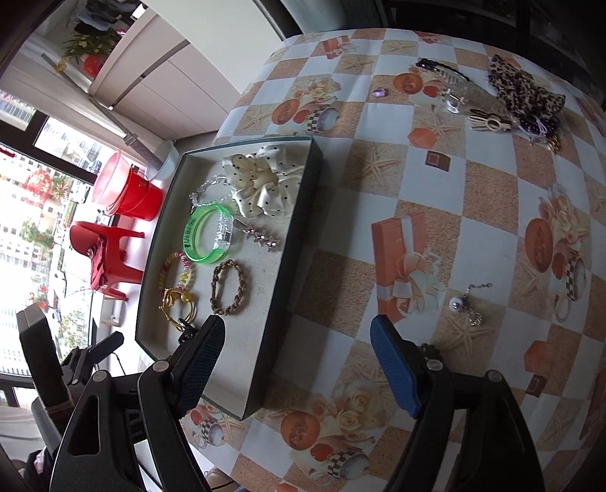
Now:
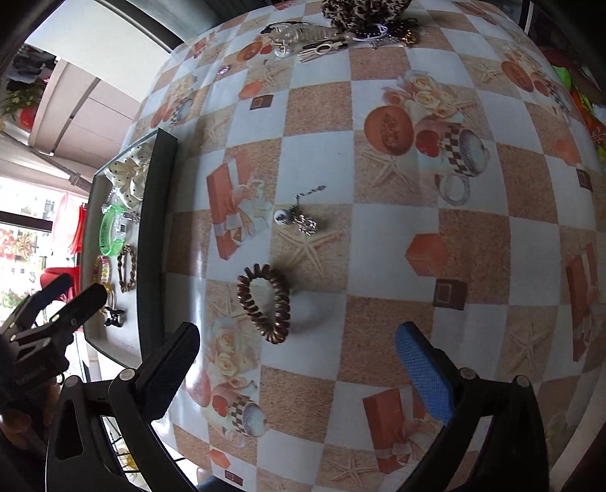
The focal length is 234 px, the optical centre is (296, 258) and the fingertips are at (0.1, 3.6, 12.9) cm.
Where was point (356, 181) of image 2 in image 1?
[512, 286]
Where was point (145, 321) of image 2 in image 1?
[262, 364]
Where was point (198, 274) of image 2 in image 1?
[343, 331]
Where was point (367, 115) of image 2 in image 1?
[528, 223]
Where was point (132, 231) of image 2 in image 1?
[243, 246]
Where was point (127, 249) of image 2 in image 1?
[231, 265]
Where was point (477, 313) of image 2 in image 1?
[544, 400]
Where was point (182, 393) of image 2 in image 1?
[270, 432]
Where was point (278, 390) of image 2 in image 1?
[395, 445]
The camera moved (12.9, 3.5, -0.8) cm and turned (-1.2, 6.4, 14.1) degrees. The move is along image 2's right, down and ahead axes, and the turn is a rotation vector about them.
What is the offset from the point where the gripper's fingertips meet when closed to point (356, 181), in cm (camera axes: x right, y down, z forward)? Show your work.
Match in image 1: (512, 286)
Lens distortion: too large to triangulate
Depth by eye ≈ 16.6 cm
Right of the camera ≈ 4.5 cm
Down from the camera ≈ -5.9 cm
Offset = (right, down, depth) - fingertips = (4.5, -5.9, 16.6) - (0.1, 3.6, 12.9) = (4.4, -9.5, 3.7) cm
Is that point where the fingertips would close? no
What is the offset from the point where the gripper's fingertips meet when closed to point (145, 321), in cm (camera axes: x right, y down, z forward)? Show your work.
Match in image 1: (262, 364)
Lens distortion: too large to triangulate
Depth by eye ≈ 20.1 cm
Right of the camera ≈ -15.8 cm
Down from the camera ≈ 6.6 cm
Offset = (right, down, depth) - fingertips = (-15.8, 6.6, 20.1) - (0.1, 3.6, 12.9) = (-15.9, 3.0, 7.2) cm
Is that point where the fingertips would close? no
